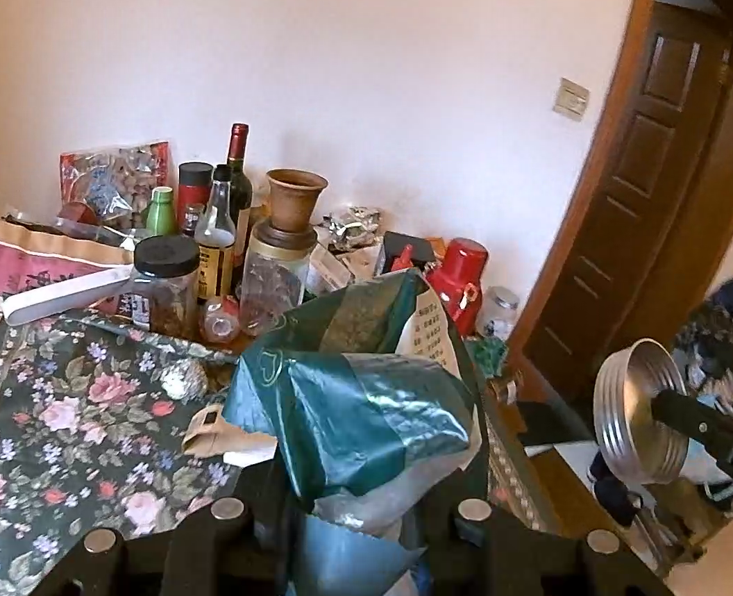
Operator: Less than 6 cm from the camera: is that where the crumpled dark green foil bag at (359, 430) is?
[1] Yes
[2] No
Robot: [2] No
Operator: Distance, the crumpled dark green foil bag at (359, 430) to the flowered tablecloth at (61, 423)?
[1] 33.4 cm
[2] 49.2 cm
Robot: [2] 49.2 cm
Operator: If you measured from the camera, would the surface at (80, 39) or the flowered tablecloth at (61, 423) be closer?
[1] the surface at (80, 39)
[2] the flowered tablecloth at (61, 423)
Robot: [2] the flowered tablecloth at (61, 423)
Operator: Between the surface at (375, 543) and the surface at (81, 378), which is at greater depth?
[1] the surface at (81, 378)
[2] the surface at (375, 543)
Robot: [1] the surface at (81, 378)
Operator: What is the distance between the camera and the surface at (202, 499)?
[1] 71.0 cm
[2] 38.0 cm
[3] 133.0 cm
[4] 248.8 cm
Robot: [2] 38.0 cm
